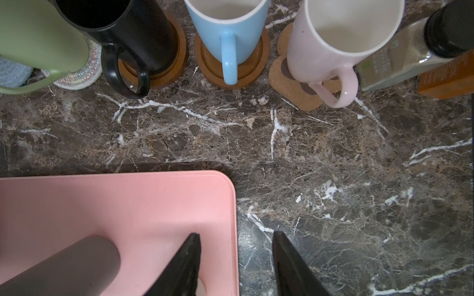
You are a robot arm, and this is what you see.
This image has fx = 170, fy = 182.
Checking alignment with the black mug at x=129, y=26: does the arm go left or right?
Left.

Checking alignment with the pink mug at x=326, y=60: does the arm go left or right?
Right.

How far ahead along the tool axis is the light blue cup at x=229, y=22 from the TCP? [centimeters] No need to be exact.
10 cm.

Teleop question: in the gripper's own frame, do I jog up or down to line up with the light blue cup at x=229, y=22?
Up.

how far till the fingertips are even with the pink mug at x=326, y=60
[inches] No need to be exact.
4 in.

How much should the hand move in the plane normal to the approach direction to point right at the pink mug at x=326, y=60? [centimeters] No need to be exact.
Right 8 cm, then up 9 cm.

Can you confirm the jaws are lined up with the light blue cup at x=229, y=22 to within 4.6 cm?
Nope.

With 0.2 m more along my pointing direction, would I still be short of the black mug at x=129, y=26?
Nope.

